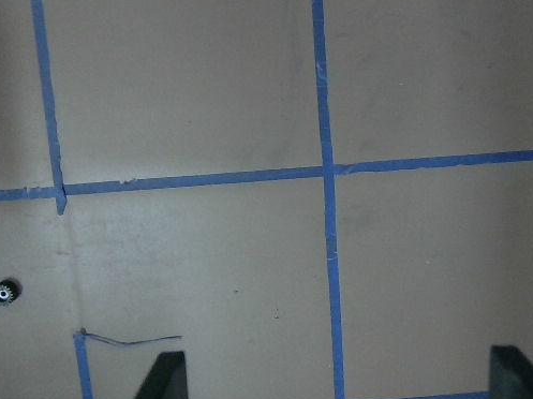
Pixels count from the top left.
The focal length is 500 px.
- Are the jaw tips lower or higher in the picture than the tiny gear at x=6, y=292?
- In the picture, the jaw tips appear lower than the tiny gear at x=6, y=292.
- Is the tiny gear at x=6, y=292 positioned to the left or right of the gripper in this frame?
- For the tiny gear at x=6, y=292, it's left.
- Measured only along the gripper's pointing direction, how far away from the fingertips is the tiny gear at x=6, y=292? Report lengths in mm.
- Looks like 299 mm.
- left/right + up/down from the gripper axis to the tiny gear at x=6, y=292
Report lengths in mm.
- You'd move 286 mm left and 81 mm down.
